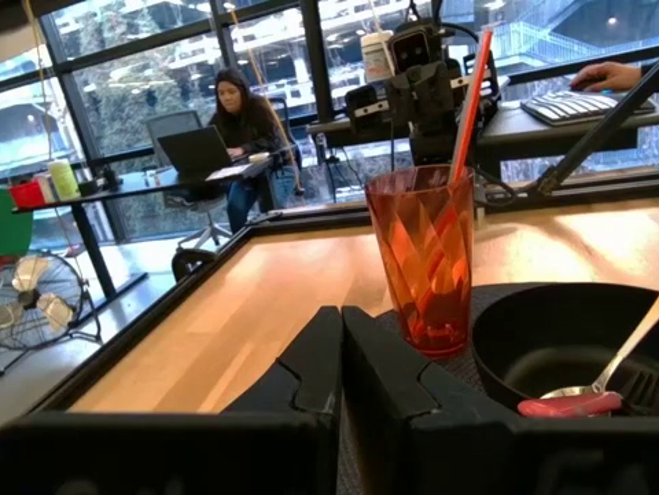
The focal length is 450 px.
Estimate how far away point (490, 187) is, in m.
0.749
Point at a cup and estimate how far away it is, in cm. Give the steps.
Pixel: (419, 205)
Endpoints: (383, 261), (470, 261)
Size in pixels = 470 - 383 = 87 px
Actual size ≈ 7.1 cm
Distance from the camera = focal length · actual size / size in pixels = 450 · 7.1 / 87 = 36.7 cm
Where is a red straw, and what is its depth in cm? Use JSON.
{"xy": [474, 95], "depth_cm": 36.2}
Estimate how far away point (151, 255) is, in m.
3.570
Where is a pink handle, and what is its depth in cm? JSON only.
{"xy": [577, 406], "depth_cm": 24.3}
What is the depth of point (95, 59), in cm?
349.9
